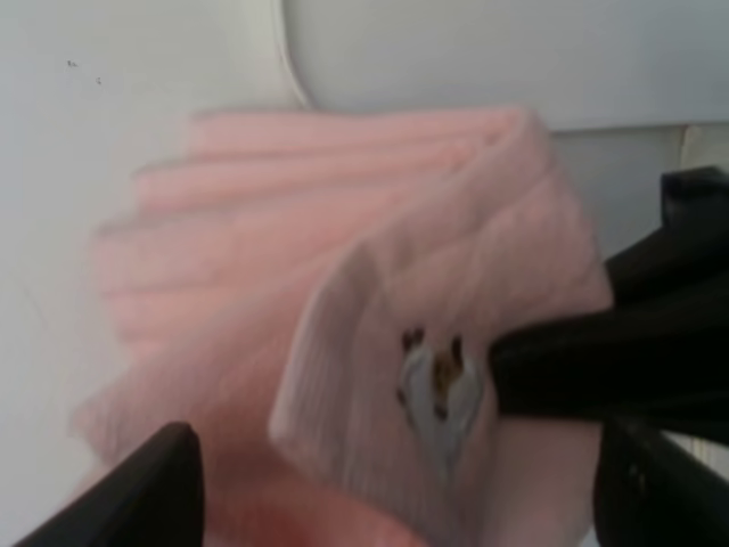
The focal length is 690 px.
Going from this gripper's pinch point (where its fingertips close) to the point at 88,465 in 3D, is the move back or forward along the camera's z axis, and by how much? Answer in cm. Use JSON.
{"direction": "forward", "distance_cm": 7.5}

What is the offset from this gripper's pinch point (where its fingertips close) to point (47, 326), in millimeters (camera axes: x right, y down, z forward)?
(-91, -17, 65)

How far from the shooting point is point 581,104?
0.918ft

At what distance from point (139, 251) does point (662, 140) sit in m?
0.236

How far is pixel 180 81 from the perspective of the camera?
0.202m

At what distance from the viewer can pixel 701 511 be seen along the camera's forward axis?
0.289 ft

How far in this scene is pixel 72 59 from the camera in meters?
0.187

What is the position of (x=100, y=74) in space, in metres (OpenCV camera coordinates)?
(-0.074, -0.056, 0.191)

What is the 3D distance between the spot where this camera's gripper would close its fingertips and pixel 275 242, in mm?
104

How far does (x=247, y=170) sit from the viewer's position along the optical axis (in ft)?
0.702

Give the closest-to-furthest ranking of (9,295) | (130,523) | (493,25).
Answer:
(130,523) < (9,295) < (493,25)

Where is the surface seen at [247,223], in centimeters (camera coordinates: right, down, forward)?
(-3.8, -1.7, 21.1)

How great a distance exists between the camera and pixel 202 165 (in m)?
0.208

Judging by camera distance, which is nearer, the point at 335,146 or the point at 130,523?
the point at 130,523

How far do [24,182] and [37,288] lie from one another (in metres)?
0.028

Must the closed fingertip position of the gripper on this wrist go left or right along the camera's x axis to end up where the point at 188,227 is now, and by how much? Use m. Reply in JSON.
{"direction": "left", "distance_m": 0.058}

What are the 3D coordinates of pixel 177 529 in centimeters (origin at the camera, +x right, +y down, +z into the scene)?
(-3.0, 3.9, 10.8)

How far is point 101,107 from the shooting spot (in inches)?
7.54

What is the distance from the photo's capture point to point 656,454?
0.102 m

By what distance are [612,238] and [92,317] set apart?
0.705 feet

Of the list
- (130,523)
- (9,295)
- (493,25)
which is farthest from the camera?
(493,25)

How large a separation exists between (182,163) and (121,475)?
0.123 meters

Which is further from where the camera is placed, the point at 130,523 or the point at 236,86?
the point at 236,86

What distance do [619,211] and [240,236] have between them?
6.93 inches

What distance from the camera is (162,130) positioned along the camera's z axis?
0.200 meters

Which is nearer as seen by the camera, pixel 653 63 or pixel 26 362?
pixel 26 362

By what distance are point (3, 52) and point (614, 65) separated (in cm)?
22.6
